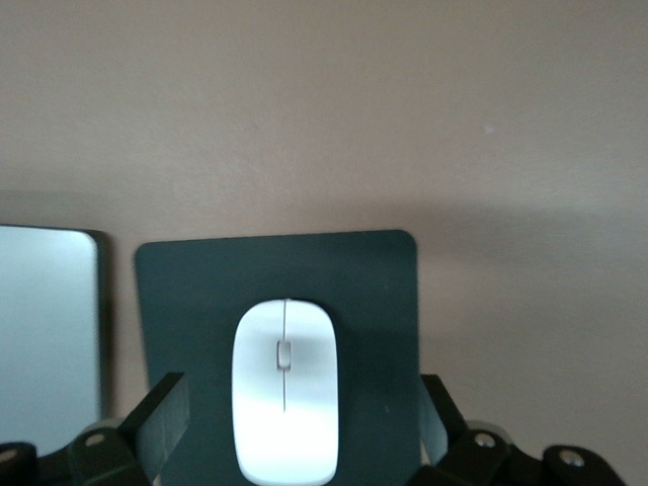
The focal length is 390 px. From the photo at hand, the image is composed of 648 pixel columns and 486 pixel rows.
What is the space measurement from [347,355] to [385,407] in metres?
0.039

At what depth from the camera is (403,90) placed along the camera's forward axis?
21.3 centimetres

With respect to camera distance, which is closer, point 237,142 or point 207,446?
point 237,142

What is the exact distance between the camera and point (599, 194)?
21.8cm

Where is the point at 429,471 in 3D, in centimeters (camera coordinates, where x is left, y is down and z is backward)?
(-2.3, 5.0, -8.6)

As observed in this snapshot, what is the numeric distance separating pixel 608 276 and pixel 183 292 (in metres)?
0.244

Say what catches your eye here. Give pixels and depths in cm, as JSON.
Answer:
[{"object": "flat silver slab", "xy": [45, 324], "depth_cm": 21.9}, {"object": "dark mat", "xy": [274, 278], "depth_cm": 22.5}, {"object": "white mouse", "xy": [286, 390], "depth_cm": 21.8}]

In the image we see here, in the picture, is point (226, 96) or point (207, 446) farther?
point (207, 446)

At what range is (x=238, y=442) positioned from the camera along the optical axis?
0.221 metres

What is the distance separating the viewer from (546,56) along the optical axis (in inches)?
8.26

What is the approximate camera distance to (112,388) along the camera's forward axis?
234 millimetres

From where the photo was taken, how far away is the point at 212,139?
0.711 ft

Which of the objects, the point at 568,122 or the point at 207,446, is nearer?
the point at 568,122

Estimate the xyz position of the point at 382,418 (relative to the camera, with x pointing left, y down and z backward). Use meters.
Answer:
(-0.033, 0.102, -0.234)

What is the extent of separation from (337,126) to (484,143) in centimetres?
8.1

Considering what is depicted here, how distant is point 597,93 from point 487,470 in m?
0.212

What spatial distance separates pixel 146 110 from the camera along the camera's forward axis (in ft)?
0.707

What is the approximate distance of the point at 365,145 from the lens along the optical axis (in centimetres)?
21.6
